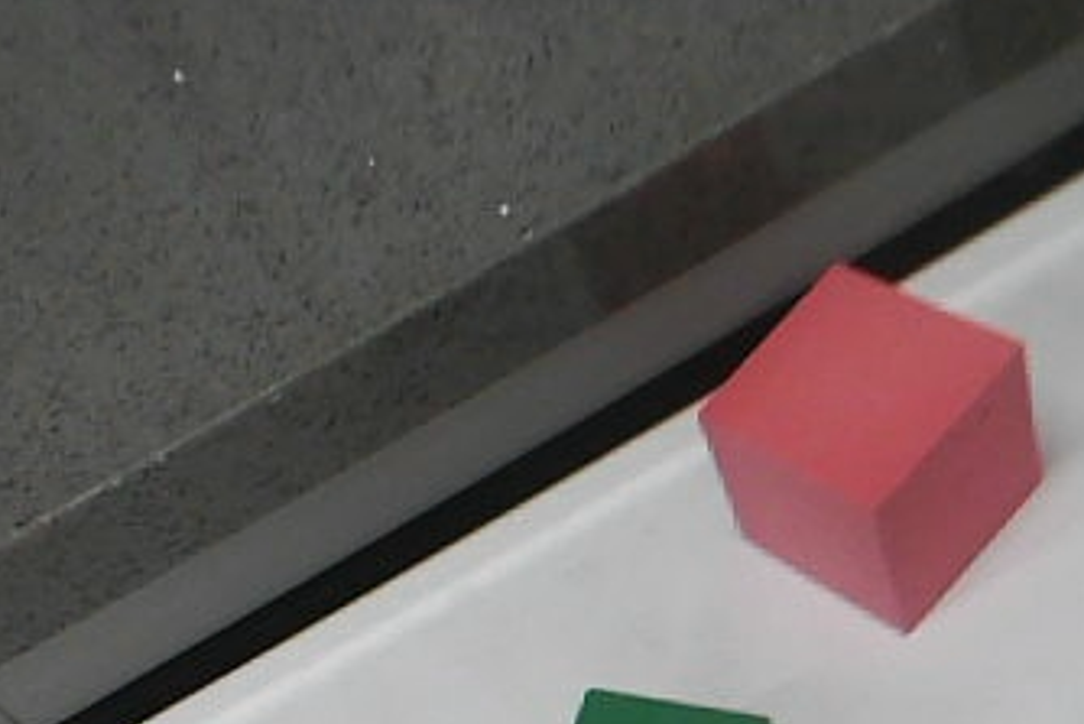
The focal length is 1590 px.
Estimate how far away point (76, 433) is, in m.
0.44
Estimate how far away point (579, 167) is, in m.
0.43
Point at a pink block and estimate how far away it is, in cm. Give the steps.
Position in the image: (874, 436)
Edges: (766, 338), (995, 535)
Size in pixels = sqrt((995 - 766)**2 + (535 - 338)**2) = 302 px
True size ~ 8.2 cm
Distance from the camera = focal length * true size / size in pixels = 1590 * 8.2 / 302 = 43.2 cm
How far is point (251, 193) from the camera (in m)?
0.48
